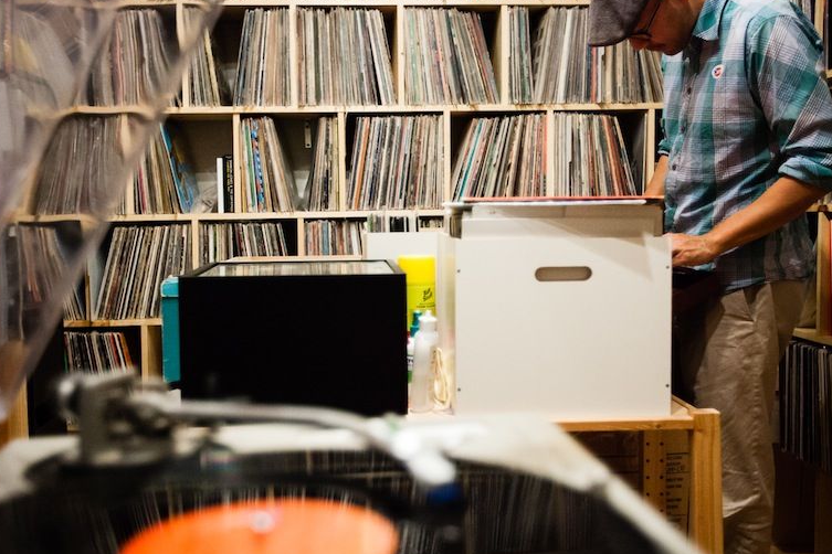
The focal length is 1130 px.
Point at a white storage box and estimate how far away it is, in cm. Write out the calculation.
Location: (559, 309)
Edge pixels: (443, 259), (670, 358)
Span in the image = √((670 − 443)² + (358 − 259)²) = 248 px
Real span ≈ 39.9 cm
Distance from the camera = focal length × real span ÷ span in the image = 1130 × 39.9 ÷ 248 = 181.8 cm
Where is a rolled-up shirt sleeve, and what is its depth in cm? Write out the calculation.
Location: (799, 102)
Edge pixels: (770, 18), (827, 189)
Span in the image = √((827 − 770)² + (189 − 18)²) = 180 px
Real span ≈ 33.2 cm
Distance from the camera = focal length × real span ÷ span in the image = 1130 × 33.2 ÷ 180 = 208.4 cm
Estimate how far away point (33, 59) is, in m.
1.209
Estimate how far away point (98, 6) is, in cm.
122.7
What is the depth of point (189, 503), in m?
1.076
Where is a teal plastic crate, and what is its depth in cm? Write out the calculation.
Location: (170, 329)
Edge pixels: (170, 276), (170, 382)
Span in the image = 382 − 276 = 106 px
Real span ≈ 21.4 cm
Distance from the camera = focal length × real span ÷ span in the image = 1130 × 21.4 ÷ 106 = 228.1 cm
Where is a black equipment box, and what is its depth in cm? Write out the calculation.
Location: (296, 333)
Edge pixels: (179, 327), (404, 340)
Span in the image = √((404 − 179)² + (340 − 327)²) = 225 px
Real span ≈ 35.9 cm
Distance from the camera = focal length × real span ÷ span in the image = 1130 × 35.9 ÷ 225 = 180.3 cm
